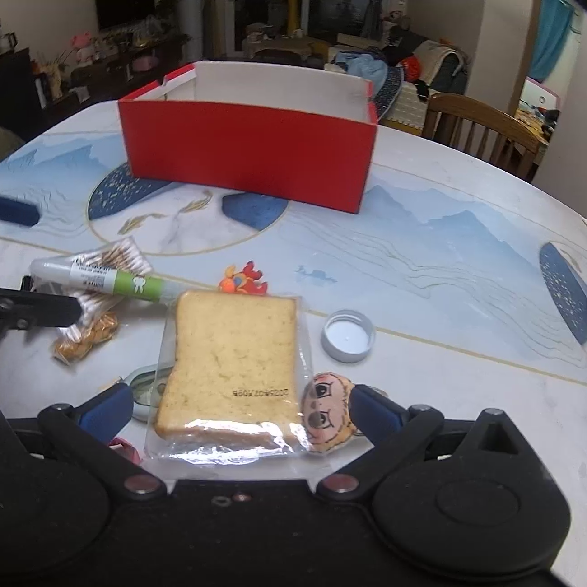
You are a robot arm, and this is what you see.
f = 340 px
A grasp on the bagged bread slice at (230,390) requires a jaw opening of about 70 mm.
The camera is separated from the red cardboard box at (283,131) by 289 mm.
The range from the camera to the bagged bread slice at (230,390) is 181 mm.
